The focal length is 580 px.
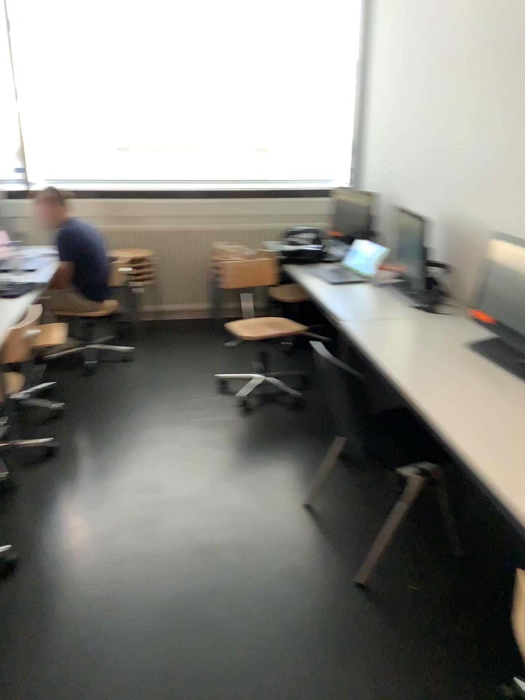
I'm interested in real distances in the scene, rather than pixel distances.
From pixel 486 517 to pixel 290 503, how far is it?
858 millimetres

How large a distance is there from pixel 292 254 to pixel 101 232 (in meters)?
1.50

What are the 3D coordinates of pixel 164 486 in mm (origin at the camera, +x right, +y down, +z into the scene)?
(-457, 678, 2734)

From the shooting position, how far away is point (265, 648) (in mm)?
1881

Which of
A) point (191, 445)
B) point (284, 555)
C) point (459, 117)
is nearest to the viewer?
point (284, 555)

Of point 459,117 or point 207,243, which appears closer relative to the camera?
point 459,117

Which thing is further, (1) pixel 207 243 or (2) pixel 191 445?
(1) pixel 207 243

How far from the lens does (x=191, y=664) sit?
6.00 feet

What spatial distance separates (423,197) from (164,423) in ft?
7.35

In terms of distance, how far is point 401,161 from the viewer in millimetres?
4277

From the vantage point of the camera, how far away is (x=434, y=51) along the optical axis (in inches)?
146

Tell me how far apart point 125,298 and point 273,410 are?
1.65 meters

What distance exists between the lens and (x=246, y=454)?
3031mm

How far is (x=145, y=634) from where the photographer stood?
1.93 meters

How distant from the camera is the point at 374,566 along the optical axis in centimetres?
223

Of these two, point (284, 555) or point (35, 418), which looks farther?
point (35, 418)

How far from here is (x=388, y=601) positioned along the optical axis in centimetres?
207

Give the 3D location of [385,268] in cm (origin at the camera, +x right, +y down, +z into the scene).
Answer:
(79, -48, 372)

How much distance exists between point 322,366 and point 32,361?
199 centimetres

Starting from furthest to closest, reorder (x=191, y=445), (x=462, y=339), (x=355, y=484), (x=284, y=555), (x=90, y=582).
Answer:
1. (x=191, y=445)
2. (x=355, y=484)
3. (x=462, y=339)
4. (x=284, y=555)
5. (x=90, y=582)

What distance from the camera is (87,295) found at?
4.00 m

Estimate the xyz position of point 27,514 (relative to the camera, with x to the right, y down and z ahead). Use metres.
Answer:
(-1.01, 0.74, 2.50)

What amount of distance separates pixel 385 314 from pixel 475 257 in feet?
2.18
